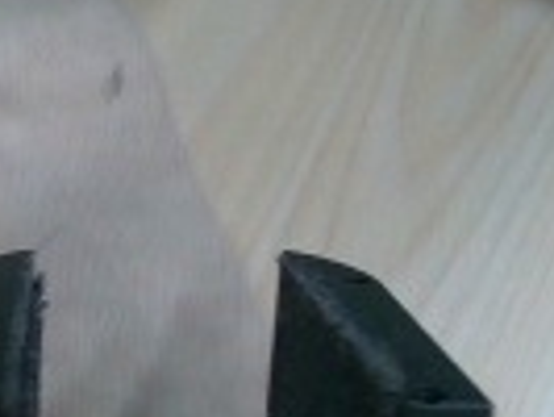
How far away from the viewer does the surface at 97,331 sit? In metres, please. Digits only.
0.145
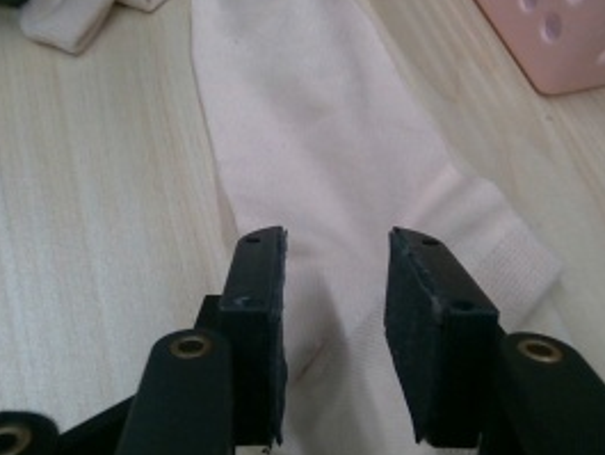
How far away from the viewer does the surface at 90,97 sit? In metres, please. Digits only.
0.165
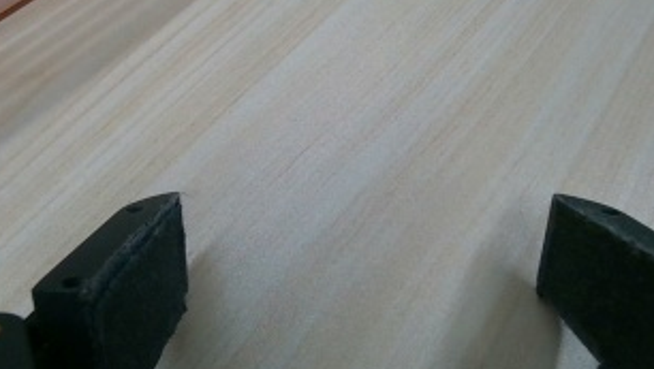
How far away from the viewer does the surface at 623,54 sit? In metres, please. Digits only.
0.140
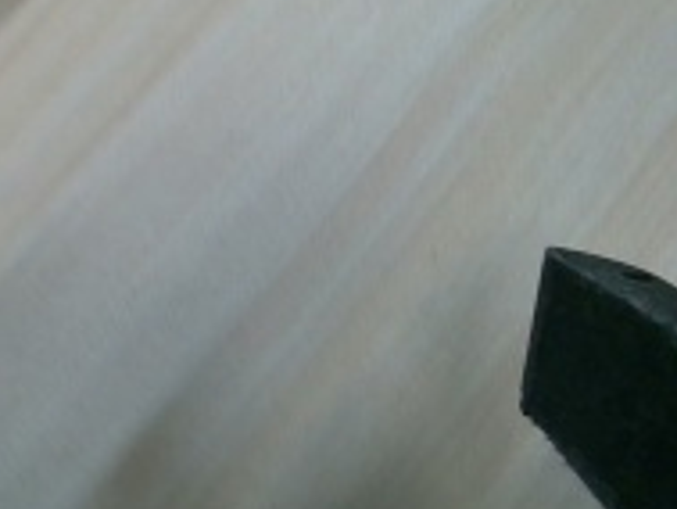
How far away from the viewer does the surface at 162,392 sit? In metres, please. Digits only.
0.134
